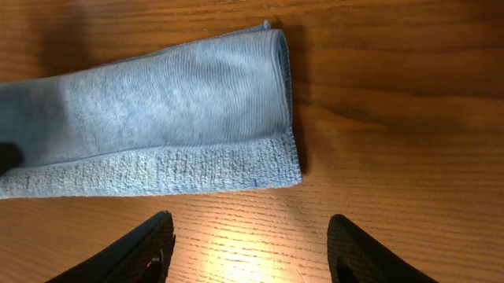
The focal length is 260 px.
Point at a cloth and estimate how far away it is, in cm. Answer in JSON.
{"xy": [163, 123], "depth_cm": 18.4}
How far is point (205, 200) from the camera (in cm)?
19.1
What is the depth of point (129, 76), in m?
0.183
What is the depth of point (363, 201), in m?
0.158
